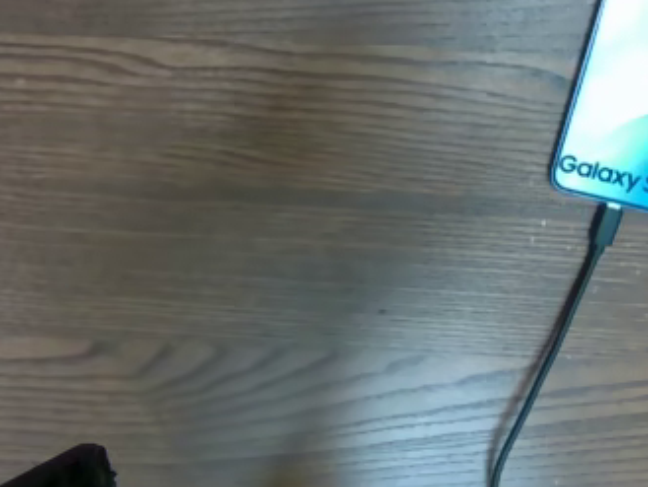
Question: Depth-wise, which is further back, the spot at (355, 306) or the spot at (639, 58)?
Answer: I think the spot at (355, 306).

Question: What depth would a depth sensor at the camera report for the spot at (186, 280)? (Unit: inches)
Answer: Estimated at 14.3 inches.

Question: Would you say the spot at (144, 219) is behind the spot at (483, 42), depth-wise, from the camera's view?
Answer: Yes

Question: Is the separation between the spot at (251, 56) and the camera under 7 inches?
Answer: No

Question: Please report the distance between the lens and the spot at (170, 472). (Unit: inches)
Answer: Estimated at 15.8 inches.

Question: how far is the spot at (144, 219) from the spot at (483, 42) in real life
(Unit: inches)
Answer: It's about 7.8 inches.

